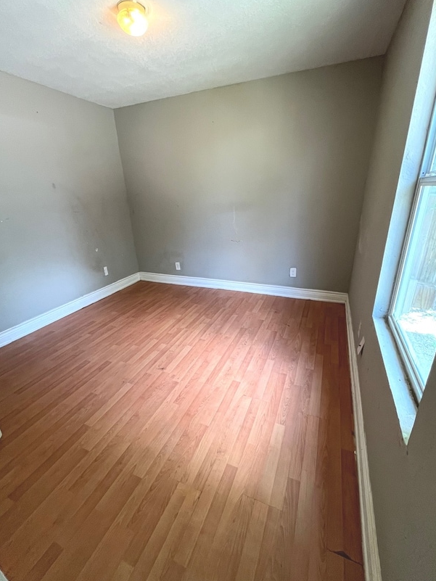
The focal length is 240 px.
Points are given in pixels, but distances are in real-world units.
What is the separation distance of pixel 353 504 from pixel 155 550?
34.4 inches

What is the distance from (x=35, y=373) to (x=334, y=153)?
11.4 ft

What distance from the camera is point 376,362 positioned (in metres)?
1.19

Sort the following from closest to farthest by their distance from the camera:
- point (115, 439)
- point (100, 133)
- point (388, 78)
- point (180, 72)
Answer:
1. point (115, 439)
2. point (388, 78)
3. point (180, 72)
4. point (100, 133)

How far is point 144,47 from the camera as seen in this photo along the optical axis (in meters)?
1.87

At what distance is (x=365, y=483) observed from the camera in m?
1.08

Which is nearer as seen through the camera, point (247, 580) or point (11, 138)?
point (247, 580)

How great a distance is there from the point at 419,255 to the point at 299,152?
6.45ft

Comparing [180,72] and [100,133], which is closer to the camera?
[180,72]

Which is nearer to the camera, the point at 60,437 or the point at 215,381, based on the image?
the point at 60,437

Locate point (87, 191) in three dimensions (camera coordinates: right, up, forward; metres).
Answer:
(-1.63, 1.23, 3.07)

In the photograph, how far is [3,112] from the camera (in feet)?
7.34

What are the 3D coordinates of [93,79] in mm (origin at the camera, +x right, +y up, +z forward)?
(-1197, 2031, 2351)

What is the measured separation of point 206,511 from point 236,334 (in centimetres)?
146

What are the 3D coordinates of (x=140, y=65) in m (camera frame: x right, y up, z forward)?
(-0.68, 1.97, 2.14)

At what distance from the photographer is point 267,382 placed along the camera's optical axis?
71.2 inches

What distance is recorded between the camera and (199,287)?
144 inches

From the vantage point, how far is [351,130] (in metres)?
2.36

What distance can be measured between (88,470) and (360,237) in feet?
9.04

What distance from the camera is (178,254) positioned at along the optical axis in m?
3.64

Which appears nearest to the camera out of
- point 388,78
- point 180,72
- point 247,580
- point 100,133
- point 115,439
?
point 247,580

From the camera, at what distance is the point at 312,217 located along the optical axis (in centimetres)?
277

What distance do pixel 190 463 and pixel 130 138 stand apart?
3.71 metres
